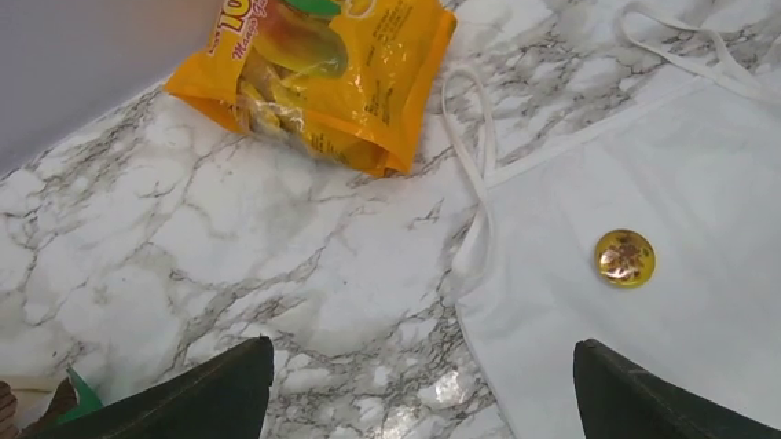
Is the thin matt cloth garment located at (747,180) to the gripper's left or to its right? right
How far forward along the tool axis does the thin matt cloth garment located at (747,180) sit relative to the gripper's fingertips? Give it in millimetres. 228 mm
